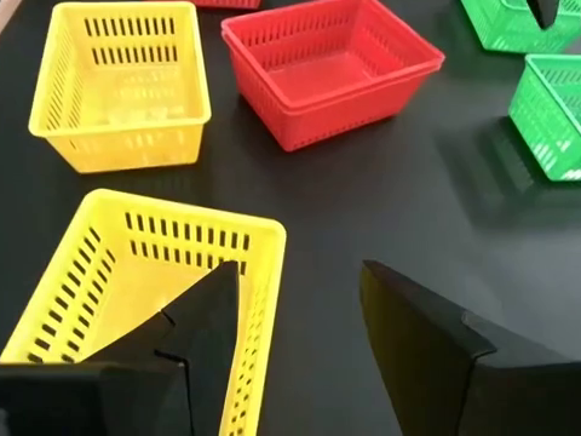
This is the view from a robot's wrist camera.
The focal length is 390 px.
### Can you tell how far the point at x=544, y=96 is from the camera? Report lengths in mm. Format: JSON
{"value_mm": 338}

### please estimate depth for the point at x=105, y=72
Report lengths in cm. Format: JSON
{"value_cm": 34.9}

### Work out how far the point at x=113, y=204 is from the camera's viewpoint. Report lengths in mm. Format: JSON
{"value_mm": 216}

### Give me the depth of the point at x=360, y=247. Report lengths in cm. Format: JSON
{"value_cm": 28.2}

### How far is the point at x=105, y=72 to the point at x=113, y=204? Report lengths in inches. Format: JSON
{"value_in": 7.7}

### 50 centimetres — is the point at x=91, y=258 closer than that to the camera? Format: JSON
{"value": true}

